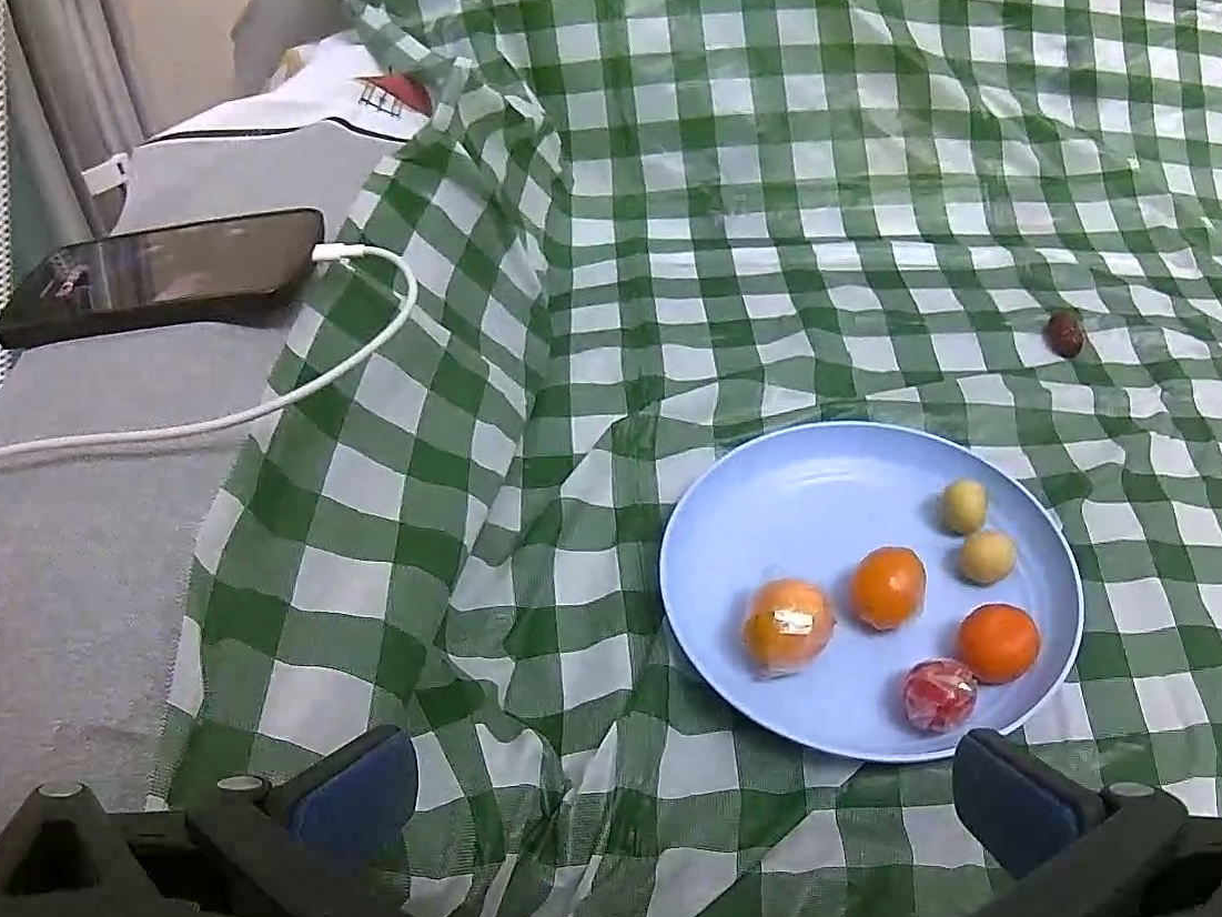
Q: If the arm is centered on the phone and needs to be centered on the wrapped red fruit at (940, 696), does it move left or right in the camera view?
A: right
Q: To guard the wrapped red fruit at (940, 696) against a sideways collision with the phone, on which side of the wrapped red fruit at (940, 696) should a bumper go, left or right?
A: left
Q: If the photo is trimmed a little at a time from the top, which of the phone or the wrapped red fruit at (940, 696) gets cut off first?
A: the phone
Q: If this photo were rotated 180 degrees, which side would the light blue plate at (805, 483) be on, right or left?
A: left
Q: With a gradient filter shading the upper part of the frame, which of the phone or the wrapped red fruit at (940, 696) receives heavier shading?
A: the phone
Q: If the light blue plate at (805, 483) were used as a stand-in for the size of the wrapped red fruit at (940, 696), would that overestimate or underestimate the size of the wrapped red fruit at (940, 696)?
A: overestimate
